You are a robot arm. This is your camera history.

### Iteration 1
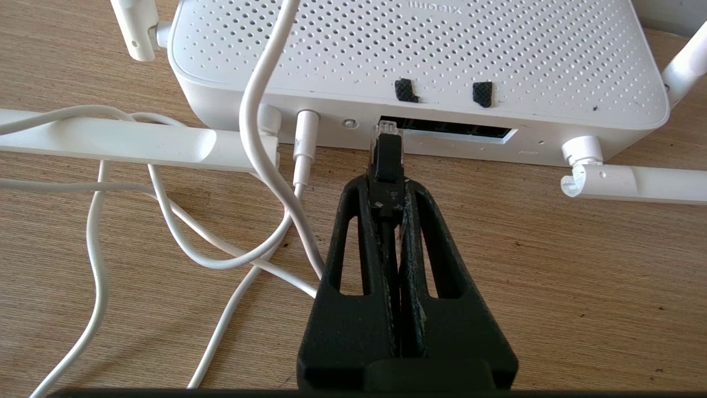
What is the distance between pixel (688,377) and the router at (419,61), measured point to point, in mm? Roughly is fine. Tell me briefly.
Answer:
About 159 mm apart.
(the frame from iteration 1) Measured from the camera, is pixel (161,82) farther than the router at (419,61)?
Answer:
yes

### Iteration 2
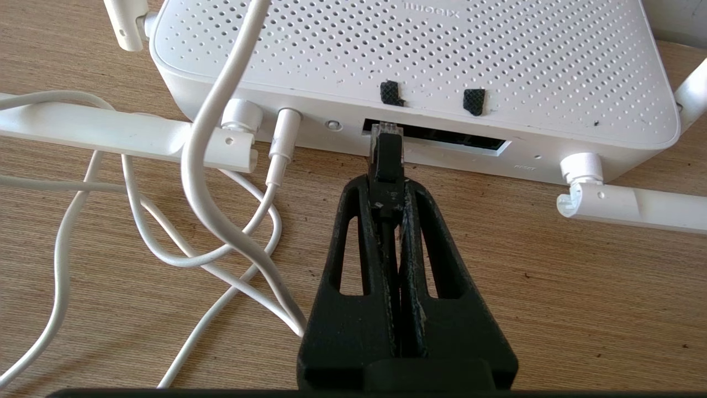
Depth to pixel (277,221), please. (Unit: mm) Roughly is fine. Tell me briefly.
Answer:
Maybe 138 mm.

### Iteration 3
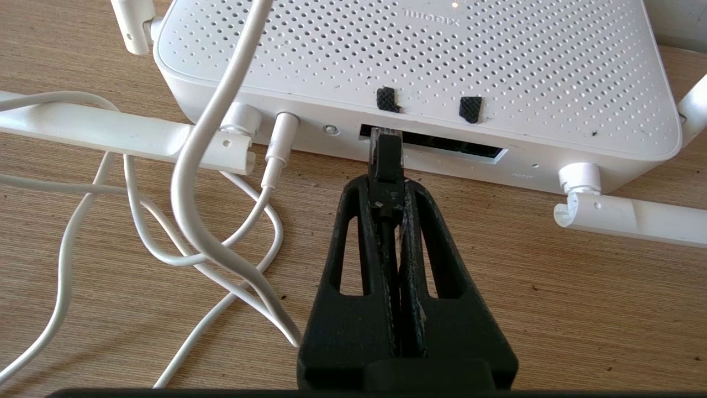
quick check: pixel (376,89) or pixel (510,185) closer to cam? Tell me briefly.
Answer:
Pixel (376,89), I think.
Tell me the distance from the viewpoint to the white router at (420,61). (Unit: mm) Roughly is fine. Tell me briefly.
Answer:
Depth: 131 mm.
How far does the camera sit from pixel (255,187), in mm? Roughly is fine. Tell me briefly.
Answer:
I'd say 149 mm.

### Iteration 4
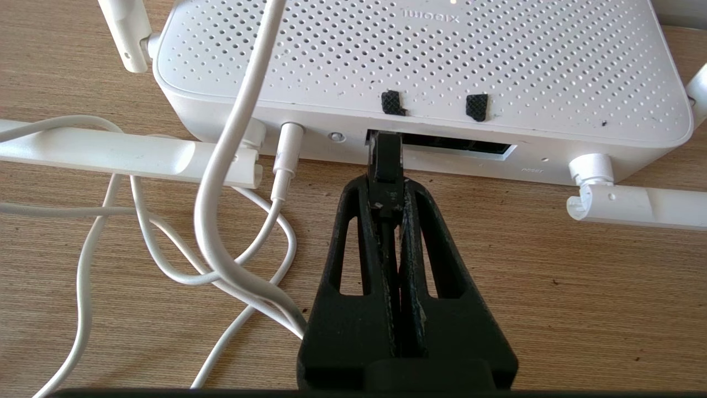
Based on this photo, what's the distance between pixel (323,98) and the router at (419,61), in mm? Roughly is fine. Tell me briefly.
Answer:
It's about 39 mm.
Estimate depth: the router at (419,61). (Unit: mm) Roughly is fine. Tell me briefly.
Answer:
Roughly 130 mm from the viewpoint.
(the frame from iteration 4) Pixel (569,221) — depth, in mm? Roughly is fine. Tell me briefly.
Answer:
About 151 mm.
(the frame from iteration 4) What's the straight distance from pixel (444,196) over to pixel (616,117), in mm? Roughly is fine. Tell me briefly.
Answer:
I get 67 mm.
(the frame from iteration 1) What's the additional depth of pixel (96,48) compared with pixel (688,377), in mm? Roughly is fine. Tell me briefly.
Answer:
It's 31 mm farther away.
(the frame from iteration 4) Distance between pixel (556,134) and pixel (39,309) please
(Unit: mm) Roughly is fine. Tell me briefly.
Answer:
Just about 193 mm.
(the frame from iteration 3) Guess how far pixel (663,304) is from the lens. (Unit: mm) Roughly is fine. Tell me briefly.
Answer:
About 141 mm from the camera.
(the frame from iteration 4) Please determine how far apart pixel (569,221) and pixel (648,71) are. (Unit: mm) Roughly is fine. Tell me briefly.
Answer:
Best guess: 64 mm.
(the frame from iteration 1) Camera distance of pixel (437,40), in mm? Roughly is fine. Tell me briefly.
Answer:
Roughly 140 mm.
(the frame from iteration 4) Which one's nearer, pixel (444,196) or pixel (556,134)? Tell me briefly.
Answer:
The nearer one is pixel (556,134).
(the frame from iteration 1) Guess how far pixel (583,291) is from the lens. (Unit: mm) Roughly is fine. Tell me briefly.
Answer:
146 mm.
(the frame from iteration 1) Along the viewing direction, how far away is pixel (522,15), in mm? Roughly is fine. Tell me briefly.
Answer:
About 146 mm from the camera.
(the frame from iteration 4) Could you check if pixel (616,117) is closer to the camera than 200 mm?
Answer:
yes
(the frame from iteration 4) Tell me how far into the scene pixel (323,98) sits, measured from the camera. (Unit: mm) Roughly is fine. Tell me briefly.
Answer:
123 mm.
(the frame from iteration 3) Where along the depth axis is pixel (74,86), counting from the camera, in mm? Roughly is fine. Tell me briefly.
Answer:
Approximately 162 mm.
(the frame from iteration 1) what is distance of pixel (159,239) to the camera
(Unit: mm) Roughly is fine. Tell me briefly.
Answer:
Approximately 137 mm.
